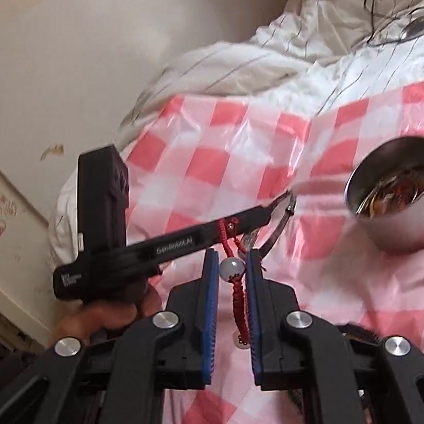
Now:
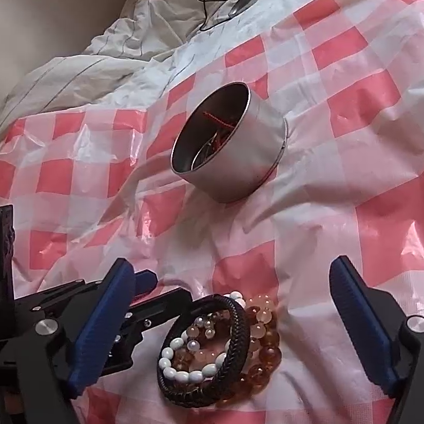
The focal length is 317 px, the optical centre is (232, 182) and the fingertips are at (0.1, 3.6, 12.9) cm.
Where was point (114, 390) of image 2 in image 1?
[232, 401]
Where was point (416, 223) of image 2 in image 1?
out of view
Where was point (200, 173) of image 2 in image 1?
[377, 222]
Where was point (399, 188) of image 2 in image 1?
out of view
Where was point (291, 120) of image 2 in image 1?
out of view
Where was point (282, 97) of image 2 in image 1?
out of view
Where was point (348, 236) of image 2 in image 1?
out of view
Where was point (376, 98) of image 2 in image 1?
out of view
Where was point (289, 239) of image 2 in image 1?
out of view
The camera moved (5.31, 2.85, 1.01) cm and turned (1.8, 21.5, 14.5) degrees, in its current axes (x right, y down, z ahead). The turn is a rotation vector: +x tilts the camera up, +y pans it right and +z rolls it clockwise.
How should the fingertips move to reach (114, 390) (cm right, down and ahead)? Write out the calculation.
Same point in image 1: (232, 401)
Lens distortion: too large to triangulate
Depth by eye ≈ 17.8 cm
Right of the camera ≈ -8.4 cm
Down from the camera ≈ 14.9 cm
Offset = (right, down, depth) - fingertips = (-8.4, 14.9, 17.8) - (0.1, 3.6, 12.9) = (-8.5, 11.3, 4.9) cm
Between the fingers? no
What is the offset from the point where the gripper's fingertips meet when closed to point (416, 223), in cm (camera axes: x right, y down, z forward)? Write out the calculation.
Same point in image 1: out of view, so can't triangulate
Depth by eye ≈ 13.0 cm
Right of the camera ≈ 8.7 cm
Down from the camera ≈ 2.0 cm
Offset = (right, down, depth) - fingertips = (8.7, 2.0, 13.0) - (0.1, 3.6, 12.9) = (8.6, -1.6, 0.1) cm
Between the fingers? no
